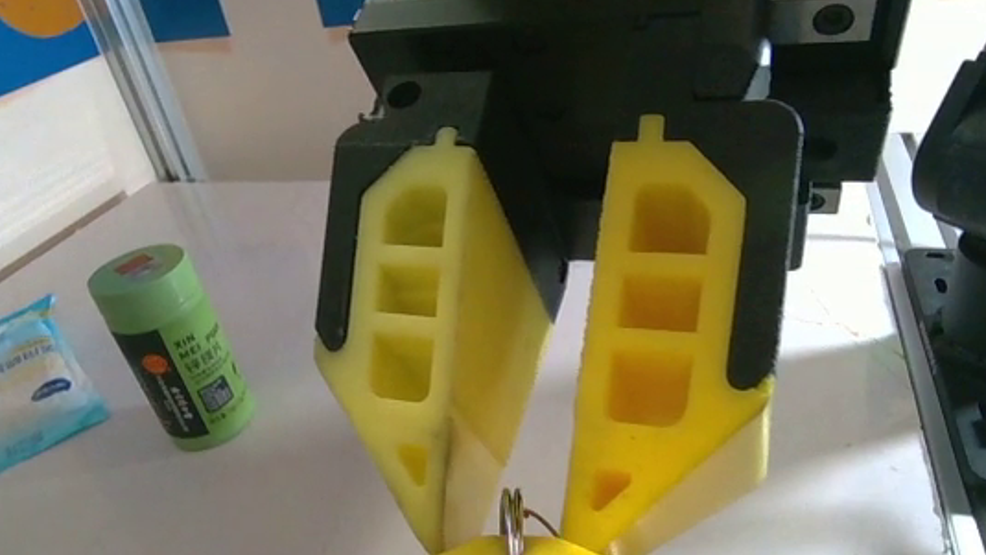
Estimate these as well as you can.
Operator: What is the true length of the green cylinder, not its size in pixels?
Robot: Around 0.11 metres, longest side.
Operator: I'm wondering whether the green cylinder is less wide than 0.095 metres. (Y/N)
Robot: Y.
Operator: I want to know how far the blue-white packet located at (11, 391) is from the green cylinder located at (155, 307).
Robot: Approximately 0.18 metres.
